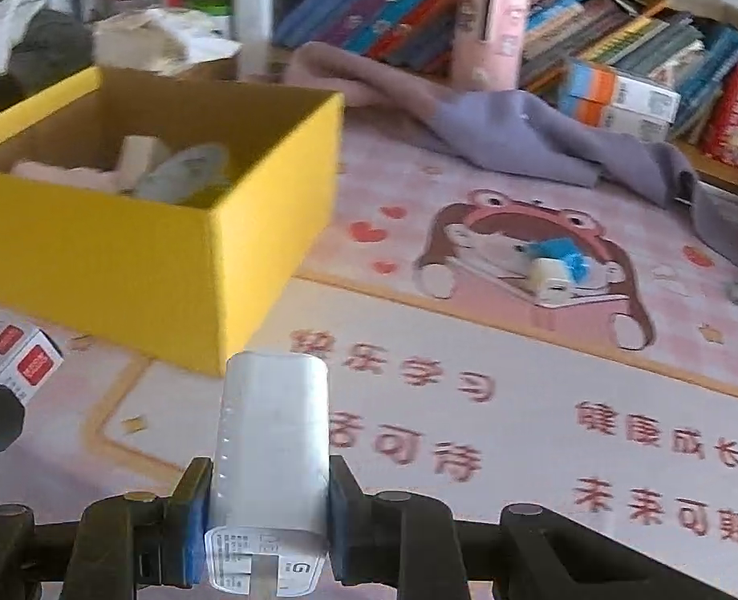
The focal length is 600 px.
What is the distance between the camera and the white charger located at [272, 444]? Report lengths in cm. Approximately 12.1 centimeters.
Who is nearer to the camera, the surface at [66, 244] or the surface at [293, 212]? The nearer one is the surface at [66, 244].
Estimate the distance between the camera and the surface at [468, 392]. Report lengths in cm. Somewhere near 37.9 centimeters.
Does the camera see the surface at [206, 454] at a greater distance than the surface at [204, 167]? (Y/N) N
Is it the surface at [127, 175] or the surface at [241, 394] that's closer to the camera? The surface at [241, 394] is nearer.
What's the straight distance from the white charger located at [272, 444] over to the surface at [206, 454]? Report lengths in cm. My estimate is 21.4 centimeters.
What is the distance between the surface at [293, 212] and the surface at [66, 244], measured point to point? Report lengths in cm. About 15.4 centimeters, straight-line.
